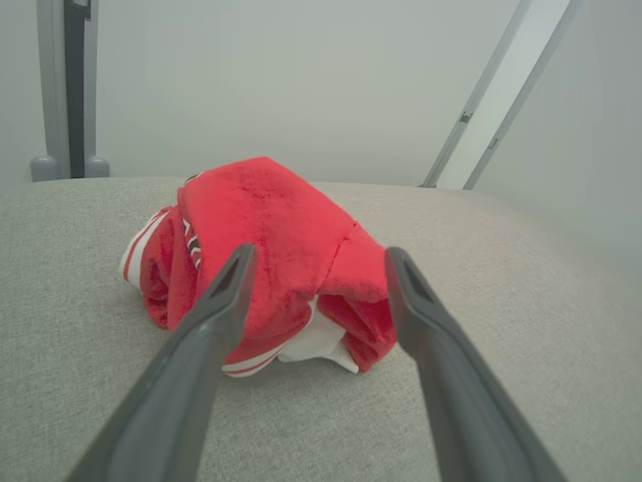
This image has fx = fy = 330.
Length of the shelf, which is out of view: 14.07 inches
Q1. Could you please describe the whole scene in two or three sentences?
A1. A crumpled red piece of fabric with white parts and striped trim lies on a light grey, textured surface. Two dark grey gripper fingers reach in from the bottom of the view, one on either side of the fabric. Behind the surface are plain pale grey panels with vertical and slanted strips.

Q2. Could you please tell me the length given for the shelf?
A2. The shelf's given length is 14.07 inches.

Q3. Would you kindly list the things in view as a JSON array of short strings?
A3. ["crumpled red and white fabric item", "two grey gripper fingers", "light grey textured surface", "pale grey panels", "grey and white strips"]

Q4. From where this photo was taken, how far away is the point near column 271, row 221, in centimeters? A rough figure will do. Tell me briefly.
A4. Around 17 cm.

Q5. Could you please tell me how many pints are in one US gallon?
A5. There are 8 US pints in one US gallon.

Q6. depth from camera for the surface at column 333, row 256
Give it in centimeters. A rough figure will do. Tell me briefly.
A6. Estimated at 15 cm.

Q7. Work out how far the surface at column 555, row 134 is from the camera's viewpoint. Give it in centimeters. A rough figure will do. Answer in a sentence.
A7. I'd estimate 87 cm.

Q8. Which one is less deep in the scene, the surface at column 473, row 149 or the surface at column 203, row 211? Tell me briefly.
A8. Closer: the surface at column 203, row 211

